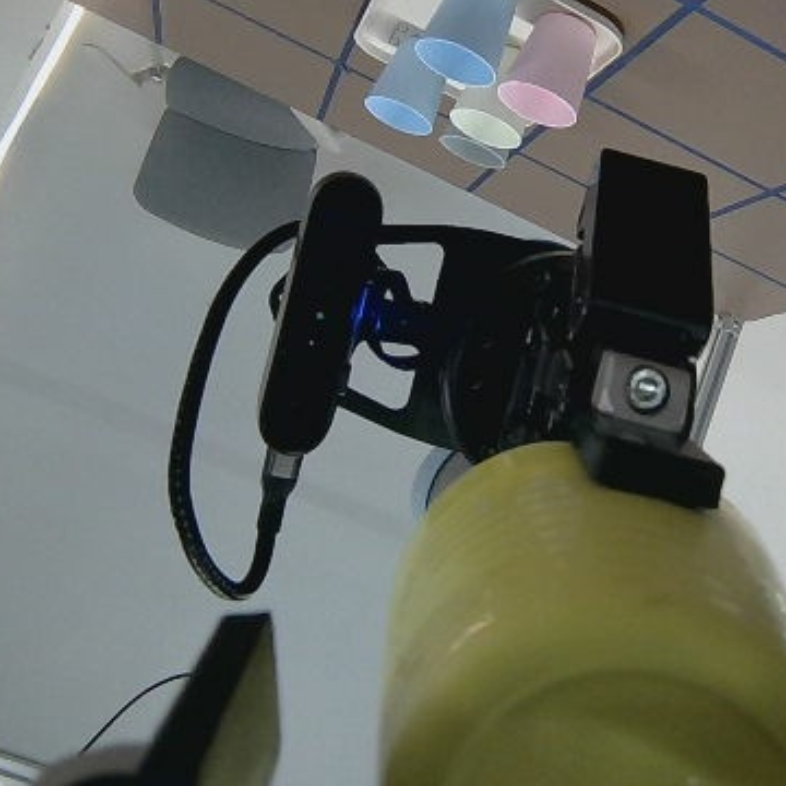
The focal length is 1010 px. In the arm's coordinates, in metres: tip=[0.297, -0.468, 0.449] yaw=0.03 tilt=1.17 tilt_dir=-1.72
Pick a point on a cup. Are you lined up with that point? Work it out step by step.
Cup: pixel (608, 634)
Where the gripper would land, going straight down: (580, 630)
Gap right in the image ≈ 0.004 m
Gap up in the image ≈ 0.001 m
Image right, in the arm's axes = (cos(yaw), sin(yaw)) = (cos(0.03), sin(0.03)) = (1.000, 0.030)
Image up, in the arm's axes = (-sin(yaw), cos(yaw)) = (-0.030, 1.000)
Move = gap right × image right + gap up × image up = 0.004 × (1.000, 0.030) + 0.001 × (-0.030, 1.000) = (0.004, 0.001) m
Target = tip + move = (0.297, -0.468) + (0.004, 0.001) = (0.301, -0.467) m
Distance to move = √(0.004² + 0.001²) = 0.004 m
Lined up (within 0.02 m)? 0.004 < 0.02, so yes
